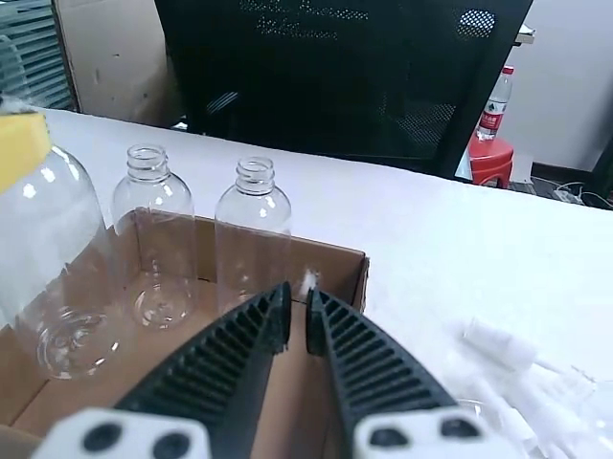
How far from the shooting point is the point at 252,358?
0.101 m

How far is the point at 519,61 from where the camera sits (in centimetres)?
198.3

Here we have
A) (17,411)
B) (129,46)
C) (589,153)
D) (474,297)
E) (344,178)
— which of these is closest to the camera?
(17,411)

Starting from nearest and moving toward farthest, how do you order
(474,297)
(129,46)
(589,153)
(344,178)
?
1. (474,297)
2. (344,178)
3. (129,46)
4. (589,153)

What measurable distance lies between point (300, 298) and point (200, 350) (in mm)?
201

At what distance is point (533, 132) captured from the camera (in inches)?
85.98

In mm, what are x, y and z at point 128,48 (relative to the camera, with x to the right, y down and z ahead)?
(-682, -665, 1587)

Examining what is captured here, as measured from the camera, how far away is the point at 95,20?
136.2 cm

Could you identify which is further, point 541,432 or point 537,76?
point 537,76

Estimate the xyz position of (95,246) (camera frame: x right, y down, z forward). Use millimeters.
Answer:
(-93, 7, 183)

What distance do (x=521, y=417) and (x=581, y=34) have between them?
7.112 ft

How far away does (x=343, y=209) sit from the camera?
1.350ft

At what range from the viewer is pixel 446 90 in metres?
0.631

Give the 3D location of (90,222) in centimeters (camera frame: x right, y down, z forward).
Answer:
(-9.2, -0.3, 17.8)

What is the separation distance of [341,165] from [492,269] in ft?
0.653

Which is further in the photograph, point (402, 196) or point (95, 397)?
point (402, 196)

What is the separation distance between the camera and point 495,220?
0.424m

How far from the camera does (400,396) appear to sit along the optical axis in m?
0.087

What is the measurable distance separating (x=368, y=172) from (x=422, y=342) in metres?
0.233

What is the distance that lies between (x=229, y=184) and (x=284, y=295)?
0.314m

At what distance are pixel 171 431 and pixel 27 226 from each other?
125 mm

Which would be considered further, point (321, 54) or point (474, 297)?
point (321, 54)

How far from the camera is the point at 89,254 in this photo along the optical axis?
0.181 meters
